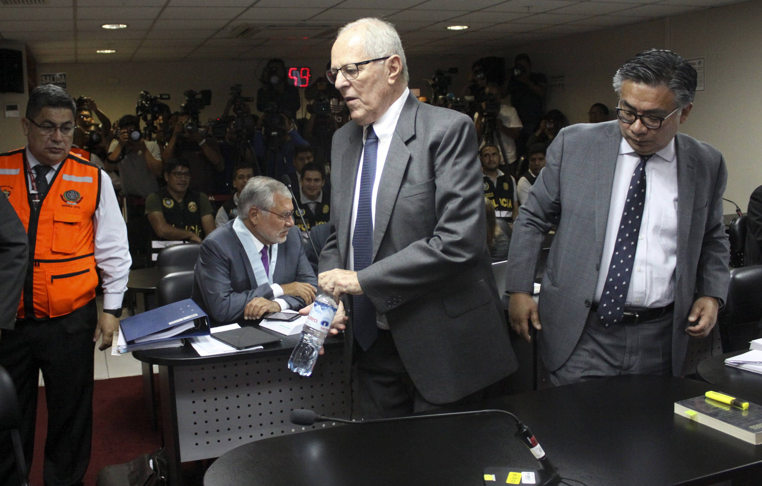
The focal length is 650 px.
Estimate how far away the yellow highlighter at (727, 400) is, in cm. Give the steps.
Endpoints: (705, 392), (748, 406)
True size ≈ 9.9 cm
Apparent size = √((748 - 705)² + (406 - 392)²) = 45 px
Depth = focal length × true size / apparent size = 650 × 9.9 / 45 = 143.0 cm
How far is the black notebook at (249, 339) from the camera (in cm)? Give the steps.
Endpoints: (210, 334), (279, 340)
True size ≈ 23.2 cm
Apparent size = √((279 - 210)² + (340 - 334)²) = 69 px
Depth = focal length × true size / apparent size = 650 × 23.2 / 69 = 218.6 cm
